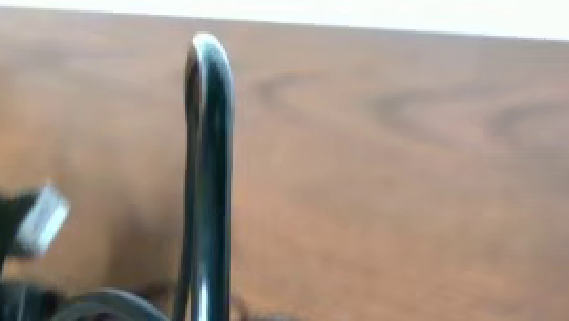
**Question:** What's the depth to the point at [458, 185]? A rough figure will do.
**Answer:** 49 cm

**Question:** What's the distance from my viewpoint to the point at [82, 227]? A rough figure will do.
**Answer:** 56 cm

**Question:** Does the point at [406, 45] sit beyond the 25 cm mark from the camera?
**Answer:** yes

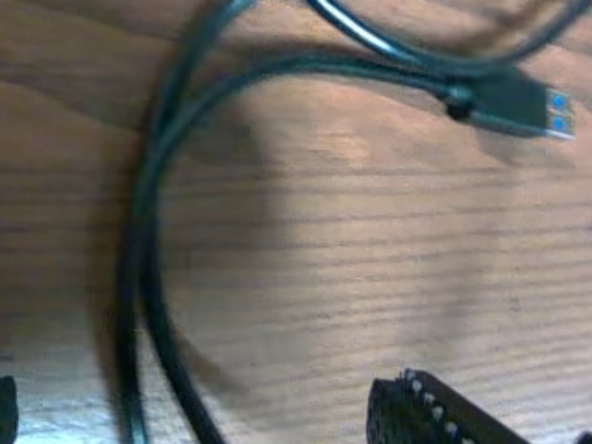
**Question:** What's the depth to the point at [313, 198]? A rough figure will do.
**Answer:** 13 cm

**Question:** What's the distance from my viewpoint to the point at [28, 259]? A rough figure will do.
**Answer:** 10 cm

**Question:** Does the point at [426, 37] sit beyond the 7 cm mark from the camera?
**Answer:** yes

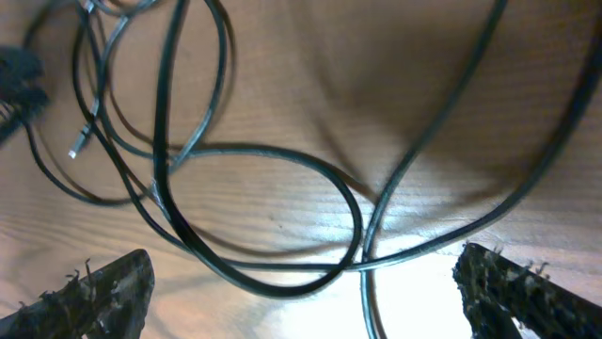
**Question:** What's the depth to the point at [169, 286]? A rough figure will do.
**Answer:** 22 cm

**Question:** What's the distance from my viewpoint to the point at [49, 112]? A rough figure will do.
**Answer:** 27 cm

**Question:** Does the point at [329, 129] sit beyond the 40 cm mark from the camera?
**Answer:** no

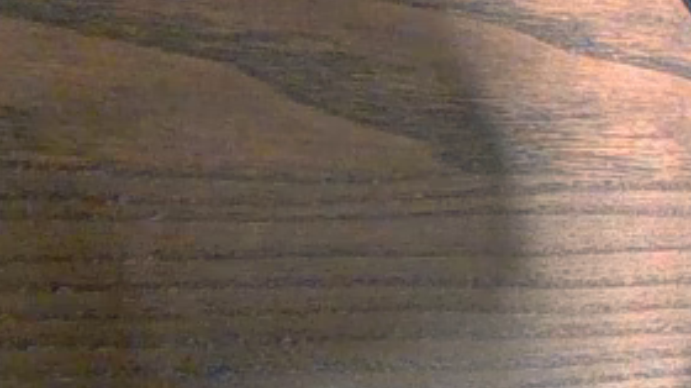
**Question:** What's the depth to the point at [359, 332]? A rough figure will do.
**Answer:** 12 cm

**Question:** What's the distance from my viewpoint to the point at [23, 127]? A rough figure will do.
**Answer:** 10 cm

**Question:** Does the point at [625, 292] sit beyond the 6 cm mark from the camera?
**Answer:** yes

